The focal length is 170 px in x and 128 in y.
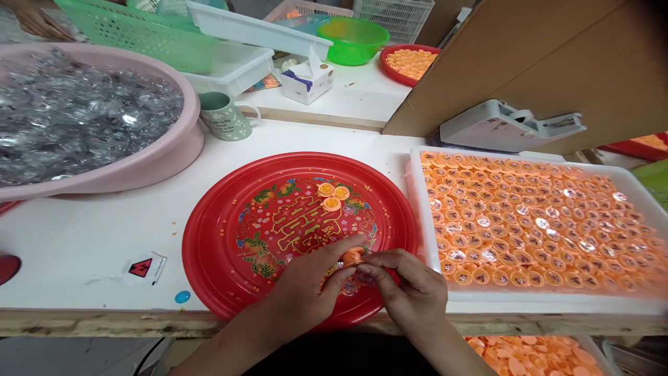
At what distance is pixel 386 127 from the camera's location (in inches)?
17.69

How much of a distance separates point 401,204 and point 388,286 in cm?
19.6

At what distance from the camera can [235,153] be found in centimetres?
42.0

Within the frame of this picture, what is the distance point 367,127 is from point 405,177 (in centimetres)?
21.9

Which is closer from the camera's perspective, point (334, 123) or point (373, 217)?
point (373, 217)

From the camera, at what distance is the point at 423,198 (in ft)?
1.047

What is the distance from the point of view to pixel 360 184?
1.280ft

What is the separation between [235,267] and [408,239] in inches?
12.68

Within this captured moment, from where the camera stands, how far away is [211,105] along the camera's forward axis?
0.356 m

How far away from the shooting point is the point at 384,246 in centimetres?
33.0

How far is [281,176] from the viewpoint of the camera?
381 mm

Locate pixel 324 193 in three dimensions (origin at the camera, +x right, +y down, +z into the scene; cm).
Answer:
(-1.9, 2.2, 35.9)

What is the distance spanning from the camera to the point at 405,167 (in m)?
0.434

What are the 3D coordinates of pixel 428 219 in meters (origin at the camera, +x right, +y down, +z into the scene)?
(0.174, 0.079, 0.300)

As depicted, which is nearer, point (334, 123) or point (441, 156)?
point (441, 156)

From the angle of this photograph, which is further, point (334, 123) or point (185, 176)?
point (334, 123)

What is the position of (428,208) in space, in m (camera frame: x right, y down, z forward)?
(0.178, 0.056, 0.307)

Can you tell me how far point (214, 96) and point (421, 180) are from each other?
0.489 m

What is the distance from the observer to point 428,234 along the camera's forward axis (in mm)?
289

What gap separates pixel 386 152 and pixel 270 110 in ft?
1.169

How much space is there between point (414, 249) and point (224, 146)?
1.721 feet
